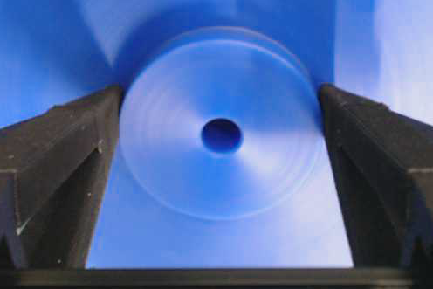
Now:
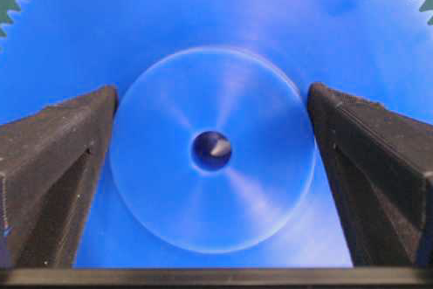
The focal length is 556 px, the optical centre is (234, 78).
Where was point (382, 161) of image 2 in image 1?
on the gripper
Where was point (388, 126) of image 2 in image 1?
on the gripper
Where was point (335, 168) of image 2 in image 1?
on the gripper
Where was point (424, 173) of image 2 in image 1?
on the gripper
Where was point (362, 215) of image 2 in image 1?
on the gripper
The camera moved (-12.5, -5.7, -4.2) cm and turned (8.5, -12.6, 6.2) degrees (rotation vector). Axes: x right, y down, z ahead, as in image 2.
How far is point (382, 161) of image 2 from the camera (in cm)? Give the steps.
Match in image 1: it moves with the camera, so can't triangulate
Depth by eye ≈ 10.9 cm
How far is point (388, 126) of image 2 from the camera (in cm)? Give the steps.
Match in image 1: it moves with the camera, so can't triangulate
Depth by eye ≈ 11.8 cm
